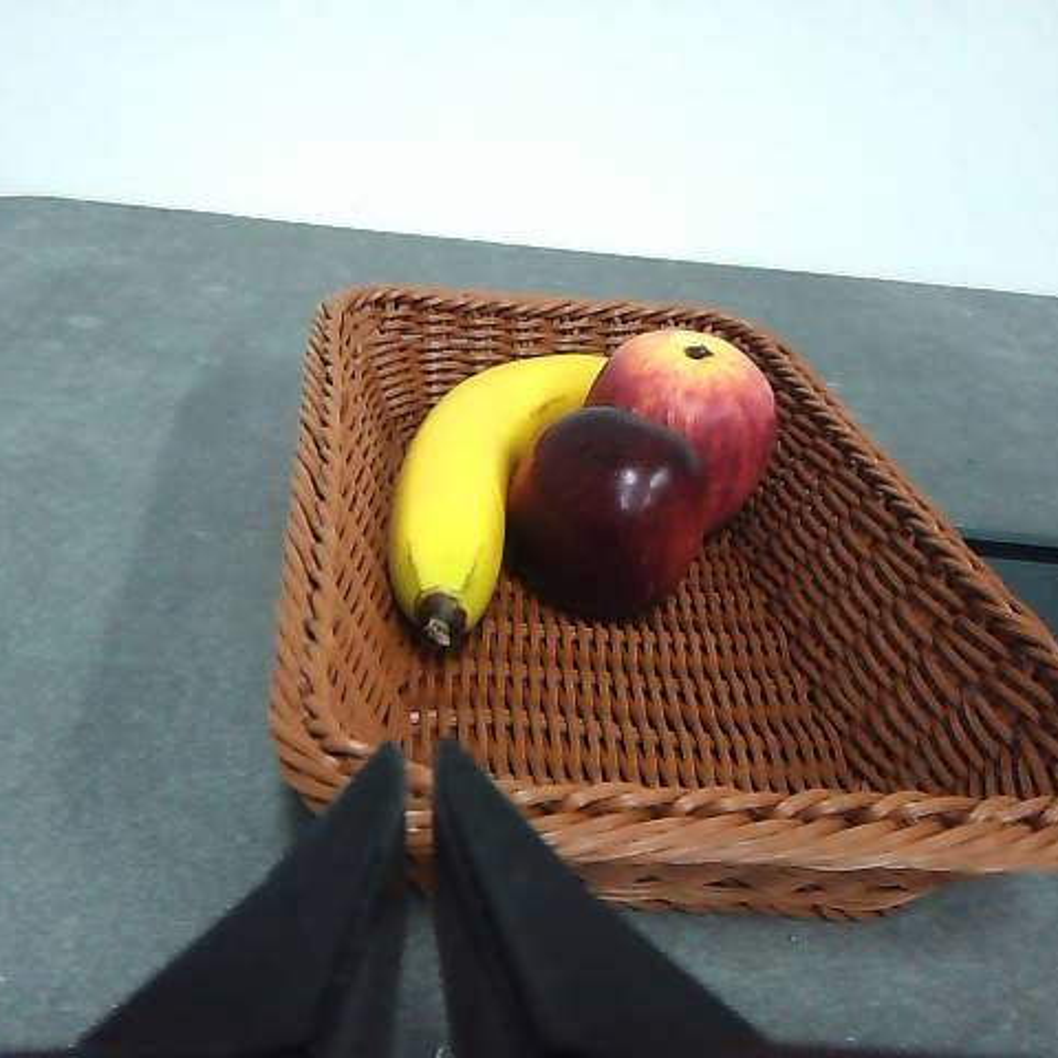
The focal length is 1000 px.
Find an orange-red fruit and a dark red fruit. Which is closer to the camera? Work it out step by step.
Orange-red fruit: at (691, 400), depth ≈ 33.8 cm
Dark red fruit: at (607, 508), depth ≈ 30.0 cm
Depths: 30.0 < 33.8
Answer: dark red fruit
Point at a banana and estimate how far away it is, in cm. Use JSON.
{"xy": [468, 474], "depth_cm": 32.1}
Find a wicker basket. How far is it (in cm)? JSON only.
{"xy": [360, 549], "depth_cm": 29.3}
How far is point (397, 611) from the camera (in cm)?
30.5
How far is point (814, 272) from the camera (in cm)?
73.6
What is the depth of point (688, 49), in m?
0.651
